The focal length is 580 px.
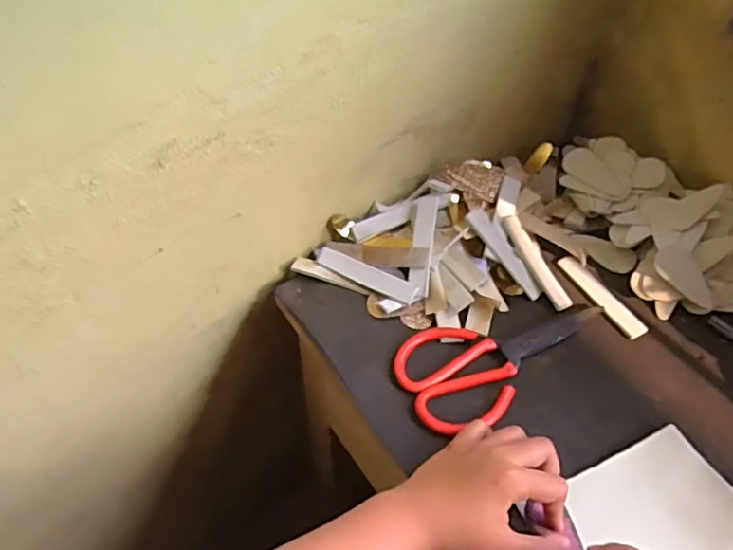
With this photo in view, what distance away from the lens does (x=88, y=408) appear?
1.837 ft

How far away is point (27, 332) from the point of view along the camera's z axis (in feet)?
1.48

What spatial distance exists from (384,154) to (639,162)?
10.70 inches

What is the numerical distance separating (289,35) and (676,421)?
1.435 ft

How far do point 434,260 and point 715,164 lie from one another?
0.32m

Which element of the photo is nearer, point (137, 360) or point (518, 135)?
point (137, 360)

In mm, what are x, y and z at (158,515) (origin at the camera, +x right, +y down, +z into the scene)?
(-268, 311, 748)

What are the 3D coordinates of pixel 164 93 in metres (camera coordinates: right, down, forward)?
(-0.139, -0.125, 0.397)

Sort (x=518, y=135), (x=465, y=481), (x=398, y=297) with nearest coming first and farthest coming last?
(x=465, y=481) < (x=398, y=297) < (x=518, y=135)

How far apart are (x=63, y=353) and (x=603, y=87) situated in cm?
63.5

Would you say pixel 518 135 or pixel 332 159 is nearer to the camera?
pixel 332 159

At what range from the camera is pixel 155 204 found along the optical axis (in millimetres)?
450

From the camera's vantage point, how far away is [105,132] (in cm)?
38.9

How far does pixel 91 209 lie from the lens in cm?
42.2

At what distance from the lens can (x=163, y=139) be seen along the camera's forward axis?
41.9cm

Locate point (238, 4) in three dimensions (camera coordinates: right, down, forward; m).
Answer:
(-0.086, -0.182, 0.390)

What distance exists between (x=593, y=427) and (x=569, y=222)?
24.2cm

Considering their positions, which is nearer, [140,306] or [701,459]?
[701,459]

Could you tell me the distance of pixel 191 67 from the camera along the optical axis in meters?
0.40

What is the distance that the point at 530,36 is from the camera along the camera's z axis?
0.59 m

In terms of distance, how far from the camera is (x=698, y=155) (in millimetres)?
623

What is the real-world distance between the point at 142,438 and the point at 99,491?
3.49 inches

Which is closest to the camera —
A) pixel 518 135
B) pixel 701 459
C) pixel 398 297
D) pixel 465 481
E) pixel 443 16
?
pixel 465 481
